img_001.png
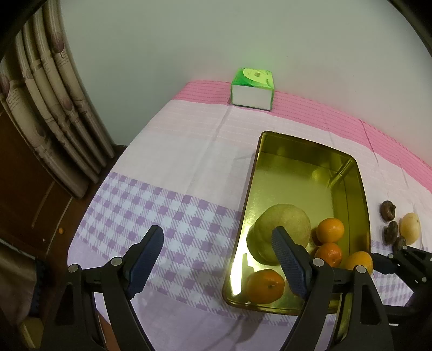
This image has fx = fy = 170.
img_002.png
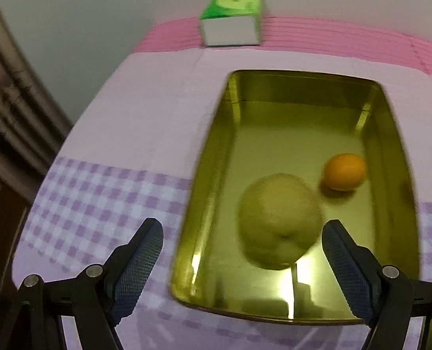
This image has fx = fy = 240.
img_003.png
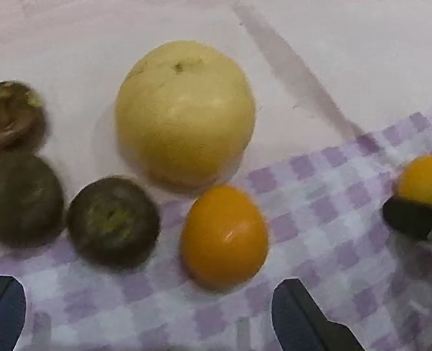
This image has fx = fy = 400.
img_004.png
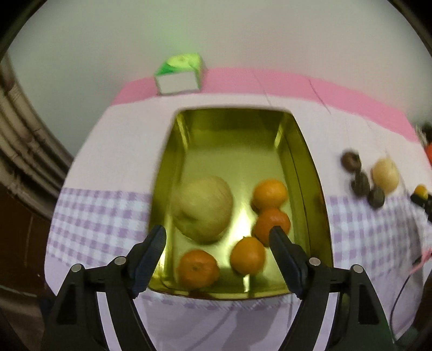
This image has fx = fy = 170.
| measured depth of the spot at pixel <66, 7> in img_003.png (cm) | 22.6 |
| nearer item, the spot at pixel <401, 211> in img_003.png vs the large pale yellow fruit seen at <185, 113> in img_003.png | large pale yellow fruit seen at <185, 113> in img_003.png |
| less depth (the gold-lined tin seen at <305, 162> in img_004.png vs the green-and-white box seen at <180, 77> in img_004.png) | gold-lined tin |
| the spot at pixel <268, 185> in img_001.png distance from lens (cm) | 23.2 |
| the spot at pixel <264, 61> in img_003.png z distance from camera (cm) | 23.3 |
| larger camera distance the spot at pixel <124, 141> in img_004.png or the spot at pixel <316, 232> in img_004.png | spot at pixel <124, 141> in img_004.png |
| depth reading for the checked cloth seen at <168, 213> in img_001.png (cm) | 21.3 |
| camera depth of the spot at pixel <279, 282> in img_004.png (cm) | 14.6 |
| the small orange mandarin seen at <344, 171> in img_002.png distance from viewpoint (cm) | 17.6 |
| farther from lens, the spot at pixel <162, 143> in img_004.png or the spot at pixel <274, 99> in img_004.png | spot at pixel <274, 99> in img_004.png |
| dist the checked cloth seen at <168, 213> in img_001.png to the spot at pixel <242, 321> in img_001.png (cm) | 16.8 |
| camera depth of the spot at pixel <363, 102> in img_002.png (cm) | 22.9 |
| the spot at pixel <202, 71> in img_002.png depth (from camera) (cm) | 32.9 |
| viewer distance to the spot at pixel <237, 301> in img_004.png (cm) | 14.0 |
